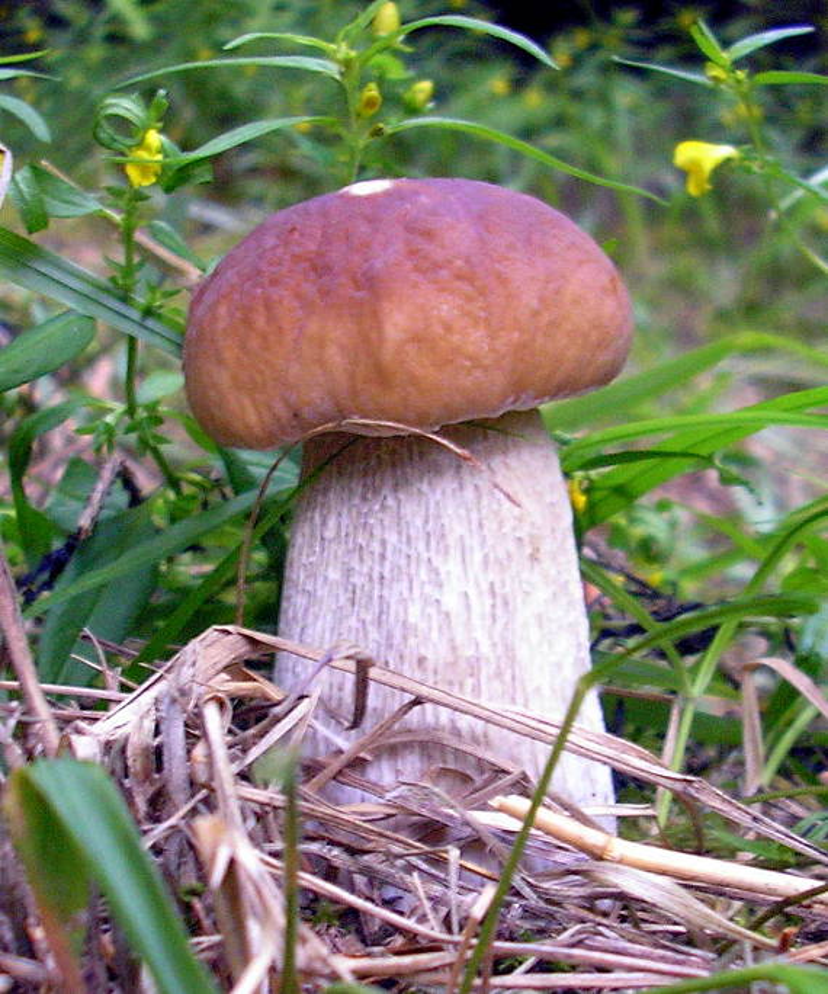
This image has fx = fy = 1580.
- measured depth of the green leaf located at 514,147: 14.1 inches
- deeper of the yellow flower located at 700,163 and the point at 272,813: The yellow flower located at 700,163
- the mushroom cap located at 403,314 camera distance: 12.1 inches
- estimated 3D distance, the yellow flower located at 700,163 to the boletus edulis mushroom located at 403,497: 4.5 inches
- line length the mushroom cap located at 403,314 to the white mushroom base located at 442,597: 2.5 inches
